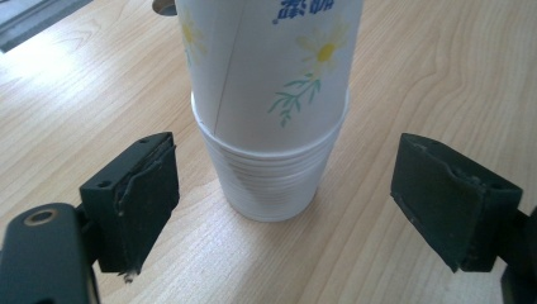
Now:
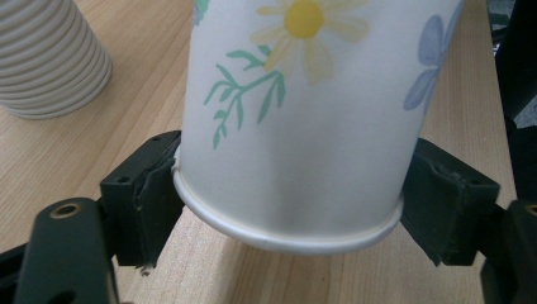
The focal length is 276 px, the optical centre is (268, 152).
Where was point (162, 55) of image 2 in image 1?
[364, 177]
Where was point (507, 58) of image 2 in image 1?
out of view
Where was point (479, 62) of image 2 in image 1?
out of view
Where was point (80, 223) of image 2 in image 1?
on the gripper
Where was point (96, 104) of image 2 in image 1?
[305, 219]
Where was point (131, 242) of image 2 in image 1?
on the gripper
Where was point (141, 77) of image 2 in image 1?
[344, 199]
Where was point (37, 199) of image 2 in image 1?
out of view
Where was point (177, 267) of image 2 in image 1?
out of view
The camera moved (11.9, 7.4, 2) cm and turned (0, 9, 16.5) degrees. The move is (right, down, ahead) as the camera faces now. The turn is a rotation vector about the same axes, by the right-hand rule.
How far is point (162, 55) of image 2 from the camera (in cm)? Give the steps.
Same point in image 1: (364, 177)
Lens distortion: small
With the camera's turn undone = (364, 177) rotated by (0, -9, -16.5) degrees = (321, 155)
Disparity in x = 321 - 162 = 159 px
Pixels from centre = 321 - 268 = 53 px
Depth = (focal length · move right - pixels from centre · move ahead) / disparity = (276 · 11.9 - 53 · 2) / 159 = (3284.4 - 106) / 159 = 3178.4 / 159 = 20.0 cm
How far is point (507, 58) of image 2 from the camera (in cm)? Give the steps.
Same point in image 1: out of view, so can't triangulate
Estimated depth ≈ 31.1 cm
